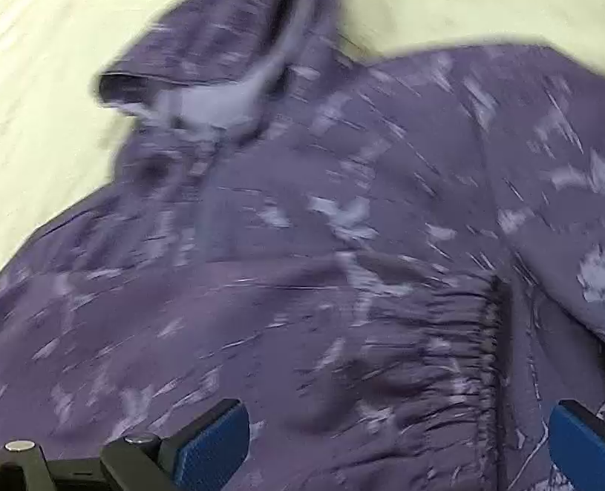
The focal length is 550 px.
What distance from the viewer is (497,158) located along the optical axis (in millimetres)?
217

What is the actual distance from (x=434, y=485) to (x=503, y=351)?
5.4cm

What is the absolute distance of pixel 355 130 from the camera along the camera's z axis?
273 mm

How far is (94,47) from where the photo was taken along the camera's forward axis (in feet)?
1.98

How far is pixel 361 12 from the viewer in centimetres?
37.4

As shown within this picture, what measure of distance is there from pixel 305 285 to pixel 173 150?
6.45 inches

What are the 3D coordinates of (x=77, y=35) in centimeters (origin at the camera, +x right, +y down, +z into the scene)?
(-30.9, -28.0, 66.0)

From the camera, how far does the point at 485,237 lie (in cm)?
21.5

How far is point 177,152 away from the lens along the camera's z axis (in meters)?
0.35

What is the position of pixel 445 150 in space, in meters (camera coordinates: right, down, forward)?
(0.063, -0.043, 0.239)

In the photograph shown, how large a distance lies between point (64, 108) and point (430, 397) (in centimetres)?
52.4

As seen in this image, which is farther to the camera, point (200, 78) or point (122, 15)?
point (122, 15)

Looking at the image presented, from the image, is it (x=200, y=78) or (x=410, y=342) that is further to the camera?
(x=200, y=78)

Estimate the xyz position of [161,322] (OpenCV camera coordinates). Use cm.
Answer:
(-7.3, 3.8, 27.4)

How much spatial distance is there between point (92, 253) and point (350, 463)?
9.21 inches

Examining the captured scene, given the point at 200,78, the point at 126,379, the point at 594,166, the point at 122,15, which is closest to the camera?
the point at 594,166

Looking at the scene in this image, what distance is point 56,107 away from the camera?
1.867 feet

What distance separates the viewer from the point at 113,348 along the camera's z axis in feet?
0.93

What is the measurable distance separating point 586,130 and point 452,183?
6.3cm

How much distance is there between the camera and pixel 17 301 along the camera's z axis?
0.35 metres

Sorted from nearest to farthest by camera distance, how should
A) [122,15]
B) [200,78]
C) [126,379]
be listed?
[126,379] < [200,78] < [122,15]

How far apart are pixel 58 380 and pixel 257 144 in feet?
0.59

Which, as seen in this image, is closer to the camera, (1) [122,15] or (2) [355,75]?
(2) [355,75]
